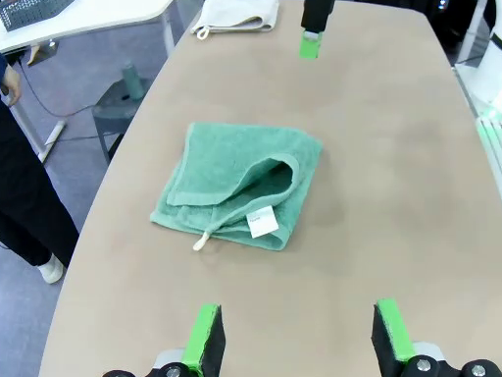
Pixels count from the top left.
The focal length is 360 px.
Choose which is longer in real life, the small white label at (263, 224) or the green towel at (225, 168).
The green towel
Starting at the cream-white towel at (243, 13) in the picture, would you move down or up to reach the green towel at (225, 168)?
Down
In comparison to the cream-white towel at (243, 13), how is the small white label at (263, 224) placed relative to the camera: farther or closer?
Closer
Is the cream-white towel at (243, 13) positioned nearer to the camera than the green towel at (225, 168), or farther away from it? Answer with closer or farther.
Farther
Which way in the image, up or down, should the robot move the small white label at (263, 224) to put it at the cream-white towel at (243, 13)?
Up
